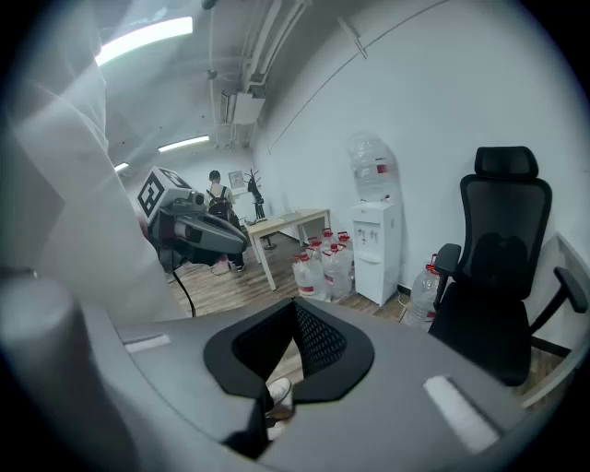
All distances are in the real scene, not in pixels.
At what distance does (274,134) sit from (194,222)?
308.1cm

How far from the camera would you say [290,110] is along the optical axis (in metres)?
1.759

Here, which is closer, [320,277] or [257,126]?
[320,277]

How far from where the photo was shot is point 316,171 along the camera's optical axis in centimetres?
172.8

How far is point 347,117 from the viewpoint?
1033 millimetres

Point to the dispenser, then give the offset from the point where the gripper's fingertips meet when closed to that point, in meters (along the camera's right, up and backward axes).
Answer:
[376,250], offset (0.618, -0.086, -0.836)

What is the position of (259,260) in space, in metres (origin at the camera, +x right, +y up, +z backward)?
(-0.630, -0.522, -2.447)

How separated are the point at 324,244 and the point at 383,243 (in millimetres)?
590

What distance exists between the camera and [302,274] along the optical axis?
1.156 meters

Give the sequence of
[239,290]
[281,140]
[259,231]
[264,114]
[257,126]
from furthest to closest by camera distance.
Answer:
[257,126], [264,114], [281,140], [239,290], [259,231]

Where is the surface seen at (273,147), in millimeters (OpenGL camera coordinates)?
(-457, 1844, -2746)

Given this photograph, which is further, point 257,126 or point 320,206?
point 257,126

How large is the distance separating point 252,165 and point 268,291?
14.553 ft

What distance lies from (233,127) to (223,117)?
2.352ft

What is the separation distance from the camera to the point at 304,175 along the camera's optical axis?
2.015 m

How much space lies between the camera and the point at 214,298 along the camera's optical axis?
159.6 cm

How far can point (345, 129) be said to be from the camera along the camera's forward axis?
43.81 inches

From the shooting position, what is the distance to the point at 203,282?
2040 millimetres
